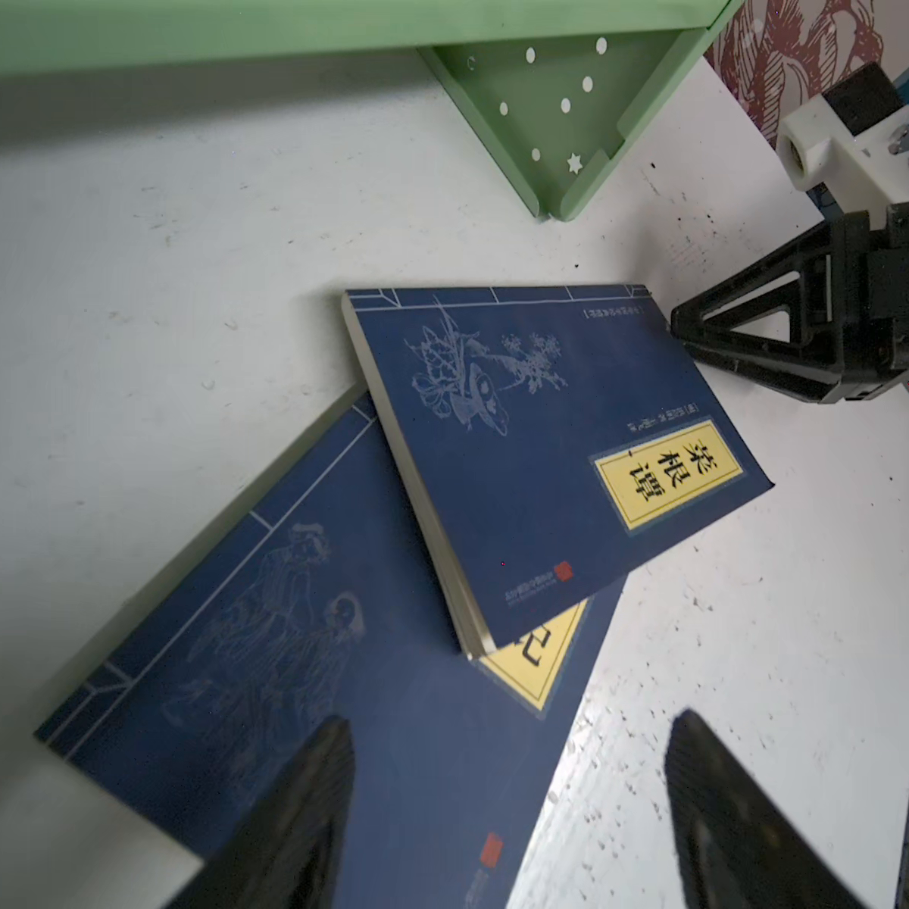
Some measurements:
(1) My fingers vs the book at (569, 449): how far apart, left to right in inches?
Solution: right by 1.0 inches
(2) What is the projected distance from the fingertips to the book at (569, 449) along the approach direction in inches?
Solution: 4.9 inches
